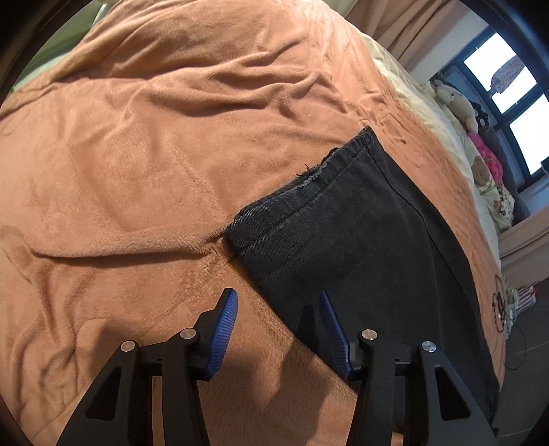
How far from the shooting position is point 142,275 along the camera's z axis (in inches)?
3.85

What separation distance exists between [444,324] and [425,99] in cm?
91.7

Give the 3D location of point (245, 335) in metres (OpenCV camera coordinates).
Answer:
(-0.017, 0.055, 0.107)

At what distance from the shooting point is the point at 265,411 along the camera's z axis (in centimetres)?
9.0

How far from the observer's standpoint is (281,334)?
115 millimetres

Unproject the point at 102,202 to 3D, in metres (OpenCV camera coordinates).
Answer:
(-0.108, -0.021, 0.097)

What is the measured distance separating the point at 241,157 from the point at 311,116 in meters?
0.11

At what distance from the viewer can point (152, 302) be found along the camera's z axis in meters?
0.10

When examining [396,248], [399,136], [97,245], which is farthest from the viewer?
[399,136]

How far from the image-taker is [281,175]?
17.1 centimetres

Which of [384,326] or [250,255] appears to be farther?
[384,326]

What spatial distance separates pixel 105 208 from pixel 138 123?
8.1 centimetres

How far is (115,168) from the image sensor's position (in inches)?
4.29

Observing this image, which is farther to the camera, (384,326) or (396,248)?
(396,248)

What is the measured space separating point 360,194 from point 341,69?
1.066ft

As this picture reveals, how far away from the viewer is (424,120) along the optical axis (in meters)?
0.47

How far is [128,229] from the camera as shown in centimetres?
10.0

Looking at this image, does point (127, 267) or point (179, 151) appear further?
point (179, 151)

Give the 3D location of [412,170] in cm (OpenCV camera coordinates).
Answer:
(24.1, -11.5, 29.9)

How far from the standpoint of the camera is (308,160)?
19.0 centimetres

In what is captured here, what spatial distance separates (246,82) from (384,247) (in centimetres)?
21.3

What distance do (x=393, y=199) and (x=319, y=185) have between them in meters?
0.10

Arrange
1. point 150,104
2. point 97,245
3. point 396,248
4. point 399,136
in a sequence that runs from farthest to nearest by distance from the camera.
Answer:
point 399,136
point 396,248
point 150,104
point 97,245
